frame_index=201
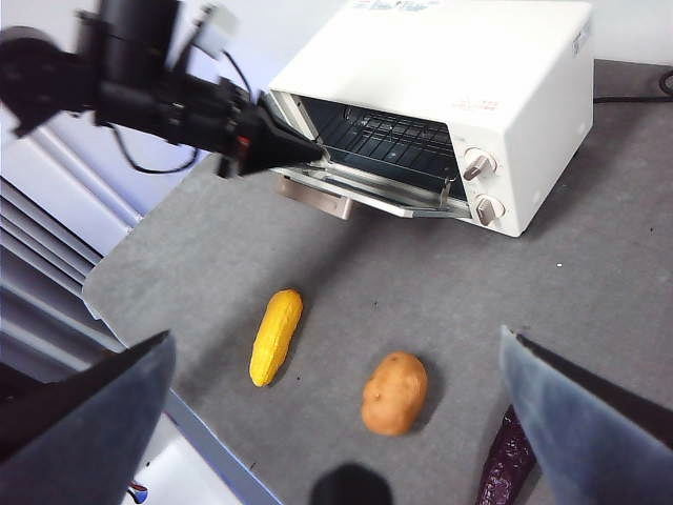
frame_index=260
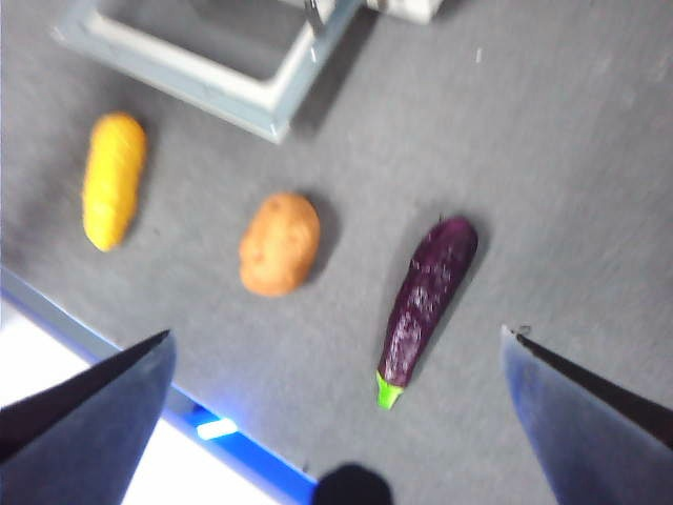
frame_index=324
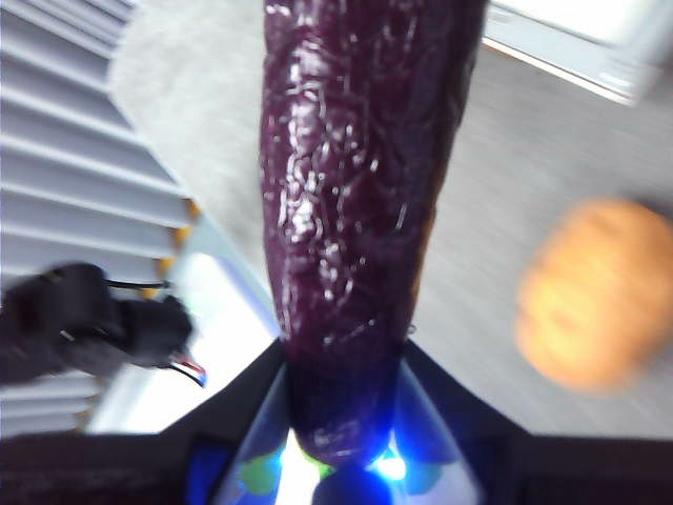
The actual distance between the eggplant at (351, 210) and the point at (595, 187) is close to 23.0 cm.
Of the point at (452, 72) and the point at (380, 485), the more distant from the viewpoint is the point at (380, 485).
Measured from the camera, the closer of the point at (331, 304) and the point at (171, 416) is the point at (331, 304).
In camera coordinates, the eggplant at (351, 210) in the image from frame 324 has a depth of 8.5 cm.
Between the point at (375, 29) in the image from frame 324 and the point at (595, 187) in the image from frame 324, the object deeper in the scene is the point at (595, 187) in the image from frame 324.
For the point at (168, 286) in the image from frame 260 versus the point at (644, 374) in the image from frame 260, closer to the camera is the point at (644, 374) in the image from frame 260.
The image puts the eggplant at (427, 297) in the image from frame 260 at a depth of 37.4 cm.
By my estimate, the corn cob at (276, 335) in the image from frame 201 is 61.0 cm from the camera.
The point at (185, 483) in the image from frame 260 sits 42.8 cm from the camera.
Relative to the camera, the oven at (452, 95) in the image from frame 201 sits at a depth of 49.4 cm.
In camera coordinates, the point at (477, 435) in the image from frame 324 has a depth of 7.9 cm.
